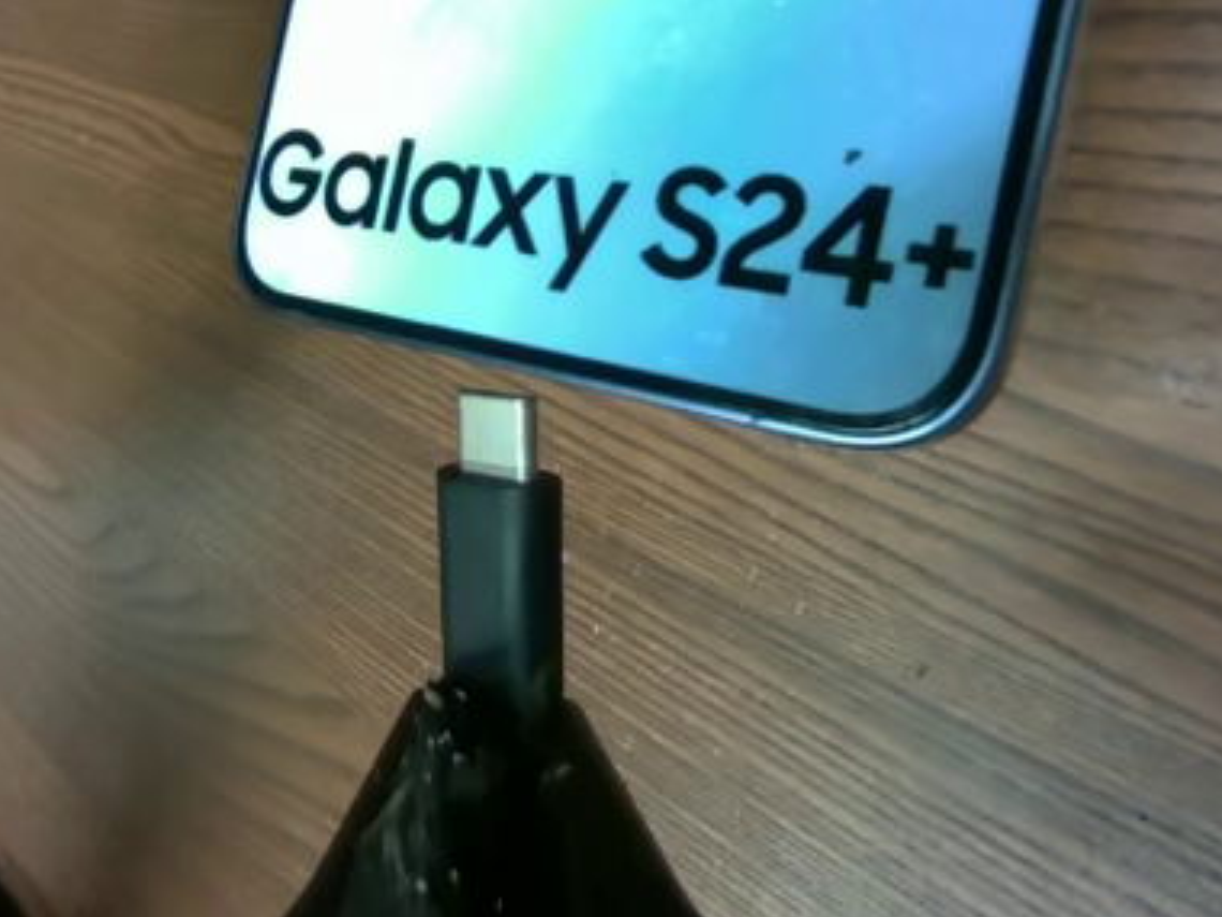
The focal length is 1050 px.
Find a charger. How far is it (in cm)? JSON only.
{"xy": [506, 564], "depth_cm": 8.8}
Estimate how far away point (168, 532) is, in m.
0.387
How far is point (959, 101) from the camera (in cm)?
7.7
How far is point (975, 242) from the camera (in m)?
0.075
